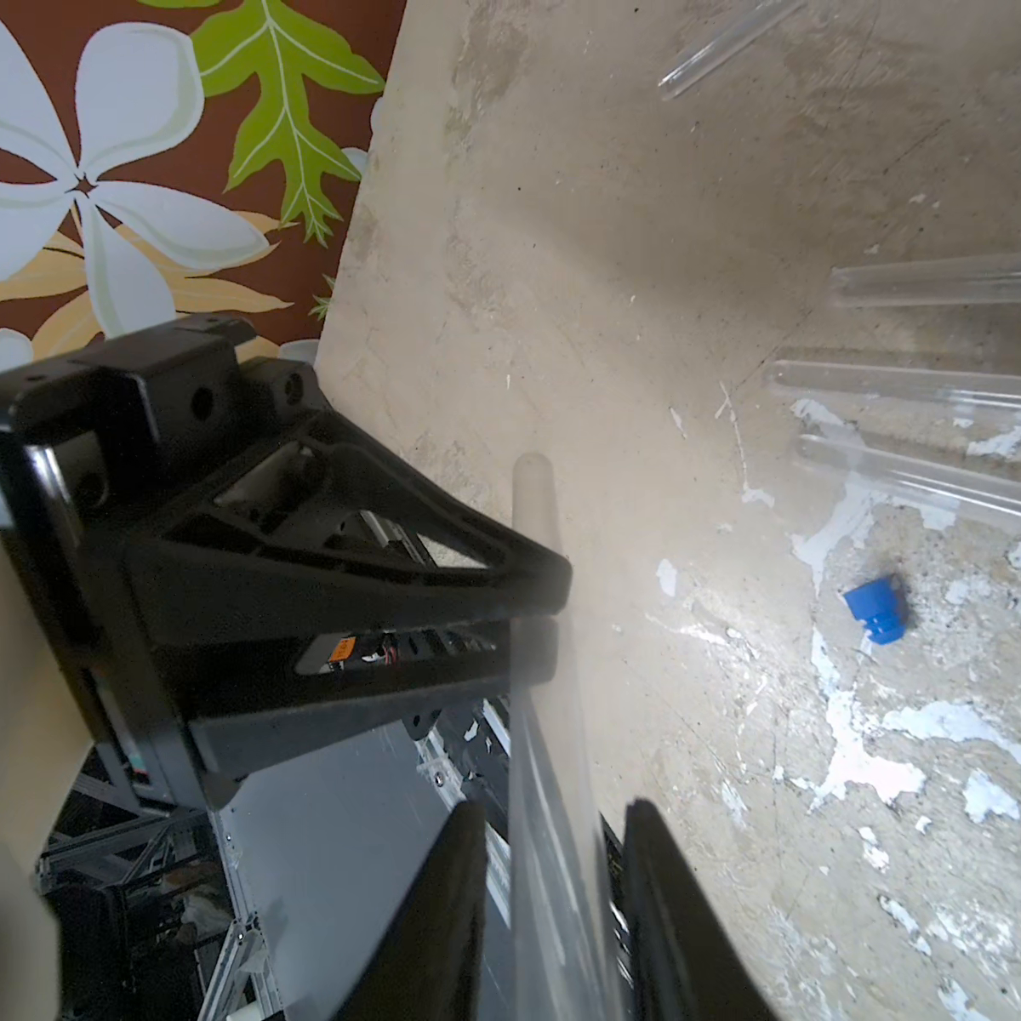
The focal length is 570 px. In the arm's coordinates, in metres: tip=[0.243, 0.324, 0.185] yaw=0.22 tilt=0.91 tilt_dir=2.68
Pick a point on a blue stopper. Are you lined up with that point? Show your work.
Blue stopper: at (872, 601)
Where the gripper would land if lowered vertically: (552, 835)
Gap right in the image ≈ 0.003 m
Gap up in the image ≈ 0.028 m
Image right, in the arm's axes = (cos(yaw), sin(yaw)) = (cos(0.22), sin(0.22)) = (0.976, 0.218)
Image up, in the arm's axes = (-sin(yaw), cos(yaw)) = (-0.218, 0.976)
Move = gap right · image right + gap up · image up = 0.003 · (0.976, 0.218) + 0.028 · (-0.218, 0.976) = (-0.003, 0.028) m
New position = tip + move = (0.243, 0.324) + (-0.003, 0.028) = (0.240, 0.352) m
Length of the move = √((-0.003)² + 0.028²) = 0.028 m
Lined up (within 0.02 m)? 0.028 ≥ 0.02, so no
